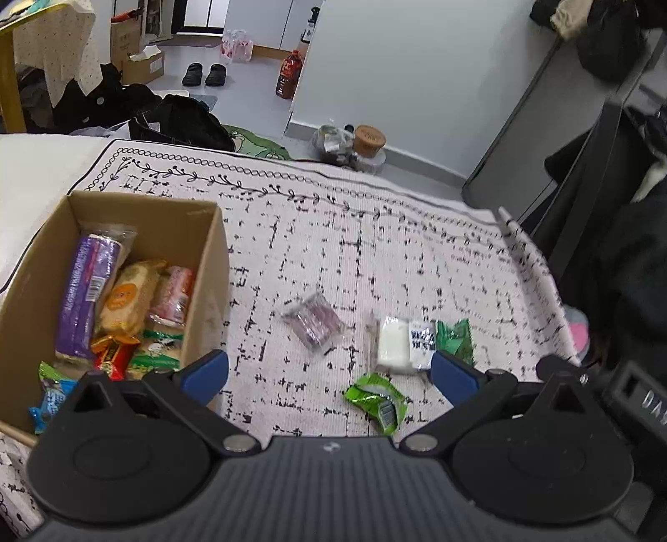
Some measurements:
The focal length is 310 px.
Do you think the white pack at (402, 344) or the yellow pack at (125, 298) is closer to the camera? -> The nearer one is the yellow pack.
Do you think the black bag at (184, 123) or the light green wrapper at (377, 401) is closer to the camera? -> The nearer one is the light green wrapper.
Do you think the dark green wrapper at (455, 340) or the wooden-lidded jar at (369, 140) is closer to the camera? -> The nearer one is the dark green wrapper.
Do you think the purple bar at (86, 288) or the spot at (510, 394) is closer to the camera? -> The nearer one is the spot at (510, 394).
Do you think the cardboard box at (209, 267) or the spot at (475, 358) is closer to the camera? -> The nearer one is the cardboard box at (209, 267).
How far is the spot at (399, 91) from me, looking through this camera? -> 106.6 centimetres from the camera.
